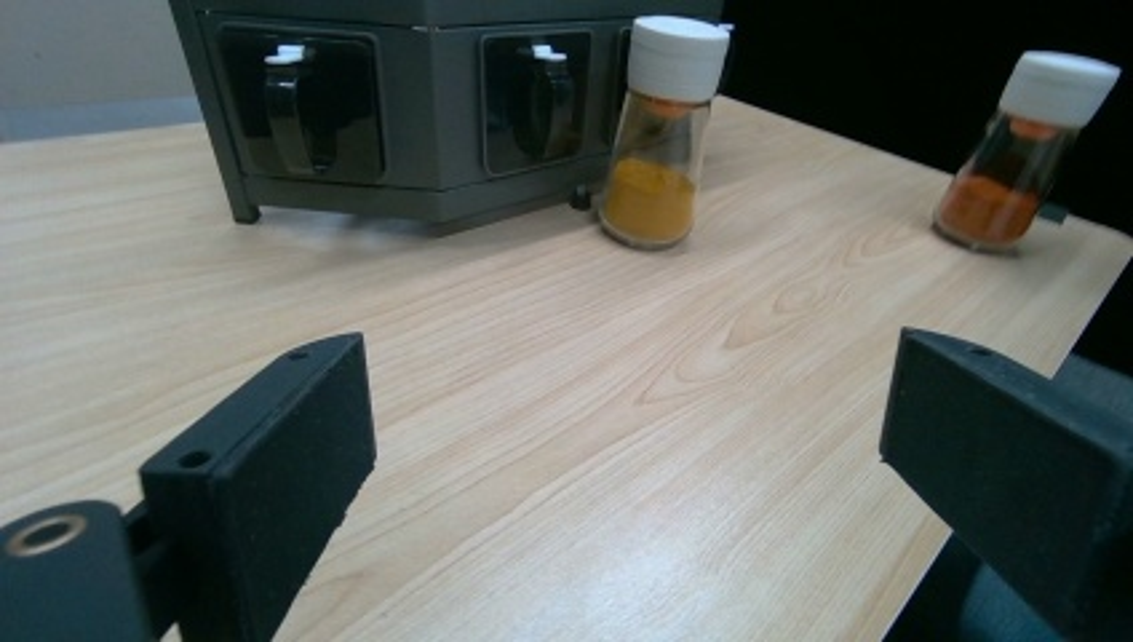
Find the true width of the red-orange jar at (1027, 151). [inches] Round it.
Around 2 inches, I'd say.
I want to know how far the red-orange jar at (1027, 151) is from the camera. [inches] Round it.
The depth is 17 inches.
